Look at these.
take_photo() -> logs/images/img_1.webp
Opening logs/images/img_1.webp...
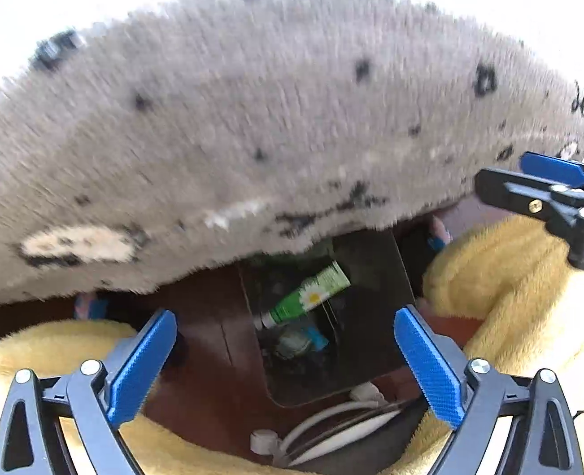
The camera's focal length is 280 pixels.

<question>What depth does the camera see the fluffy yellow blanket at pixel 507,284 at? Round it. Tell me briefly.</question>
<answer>About 28 centimeters from the camera.</answer>
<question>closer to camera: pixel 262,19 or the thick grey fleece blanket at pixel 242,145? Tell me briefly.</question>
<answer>Pixel 262,19 is closest.</answer>
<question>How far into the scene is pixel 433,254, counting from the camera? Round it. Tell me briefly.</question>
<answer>It's about 48 centimeters away.</answer>
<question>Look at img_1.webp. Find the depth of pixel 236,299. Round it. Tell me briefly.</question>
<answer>50 centimeters or so.</answer>
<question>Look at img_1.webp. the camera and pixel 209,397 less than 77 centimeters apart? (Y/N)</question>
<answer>Y.</answer>
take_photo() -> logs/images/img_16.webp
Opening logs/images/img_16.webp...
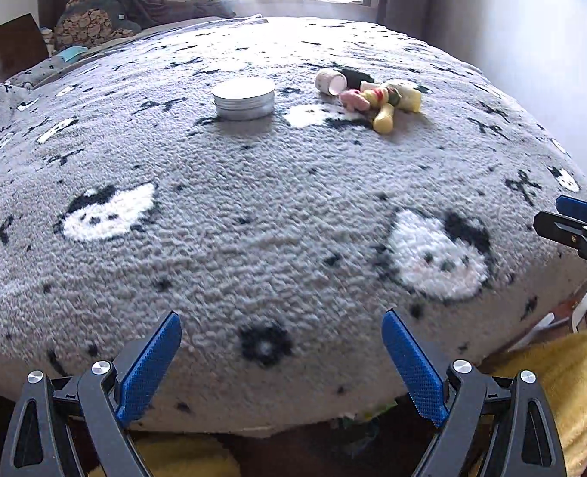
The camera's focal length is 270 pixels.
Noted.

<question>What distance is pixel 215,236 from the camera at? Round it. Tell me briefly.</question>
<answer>Looks like 16 centimeters.</answer>
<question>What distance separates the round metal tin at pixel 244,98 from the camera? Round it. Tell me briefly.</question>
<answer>Around 23 centimeters.</answer>
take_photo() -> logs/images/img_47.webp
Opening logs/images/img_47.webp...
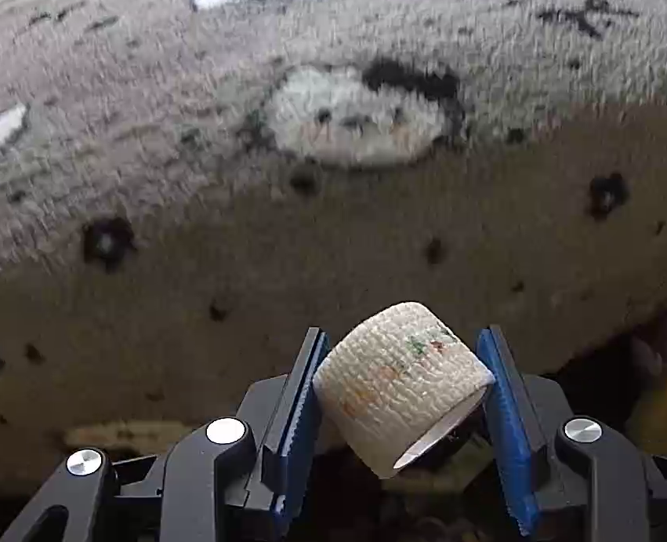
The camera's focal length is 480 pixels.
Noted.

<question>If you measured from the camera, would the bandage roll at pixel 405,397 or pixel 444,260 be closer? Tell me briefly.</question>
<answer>The nearer one is the bandage roll at pixel 405,397.</answer>
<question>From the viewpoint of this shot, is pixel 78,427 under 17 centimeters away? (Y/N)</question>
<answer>N.</answer>
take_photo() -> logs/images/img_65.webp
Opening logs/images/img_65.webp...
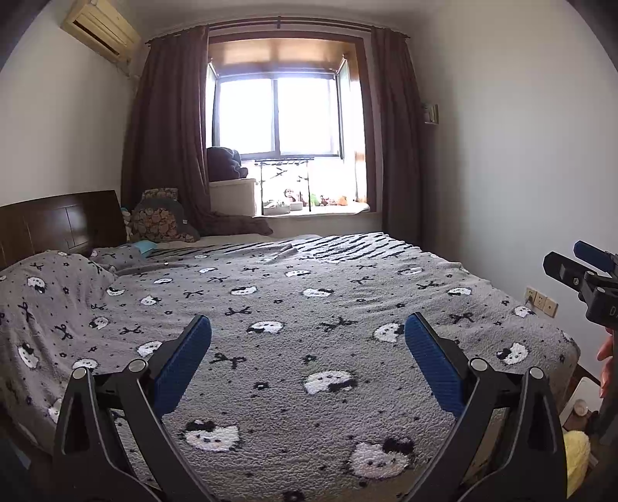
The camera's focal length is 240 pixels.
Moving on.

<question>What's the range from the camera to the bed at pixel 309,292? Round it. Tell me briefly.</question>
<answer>It's about 76 centimeters away.</answer>
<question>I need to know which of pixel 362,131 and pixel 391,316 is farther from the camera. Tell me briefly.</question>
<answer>Looks like pixel 362,131.</answer>
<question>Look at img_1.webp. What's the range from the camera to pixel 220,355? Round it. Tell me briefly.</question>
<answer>It's roughly 46 centimeters from the lens.</answer>
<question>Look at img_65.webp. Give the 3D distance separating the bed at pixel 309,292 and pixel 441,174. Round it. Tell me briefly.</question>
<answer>I get 167 centimeters.</answer>
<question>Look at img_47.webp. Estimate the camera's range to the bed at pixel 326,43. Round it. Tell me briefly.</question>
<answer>It's about 25 centimeters away.</answer>
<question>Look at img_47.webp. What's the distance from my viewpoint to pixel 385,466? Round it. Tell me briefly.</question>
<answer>Roughly 10 centimeters.</answer>
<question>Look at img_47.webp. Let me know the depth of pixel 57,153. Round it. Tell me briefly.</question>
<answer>Close to 22 centimeters.</answer>
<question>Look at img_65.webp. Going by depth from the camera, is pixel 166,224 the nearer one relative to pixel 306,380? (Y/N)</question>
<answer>N.</answer>
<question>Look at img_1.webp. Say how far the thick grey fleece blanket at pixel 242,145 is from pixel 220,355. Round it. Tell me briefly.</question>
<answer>Roughly 44 centimeters in a straight line.</answer>
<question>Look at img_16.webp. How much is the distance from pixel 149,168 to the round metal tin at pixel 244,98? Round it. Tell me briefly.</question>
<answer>It comes to 11 centimeters.</answer>
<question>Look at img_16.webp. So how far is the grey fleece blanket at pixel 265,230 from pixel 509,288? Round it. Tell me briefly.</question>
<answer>roughly 19 centimeters</answer>
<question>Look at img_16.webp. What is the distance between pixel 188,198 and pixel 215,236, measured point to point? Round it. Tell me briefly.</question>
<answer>approx 4 centimeters</answer>
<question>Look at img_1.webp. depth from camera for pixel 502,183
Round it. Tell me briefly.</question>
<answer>Roughly 10 centimeters.</answer>
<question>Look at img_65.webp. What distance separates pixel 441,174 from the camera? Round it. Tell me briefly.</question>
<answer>Maybe 173 centimeters.</answer>
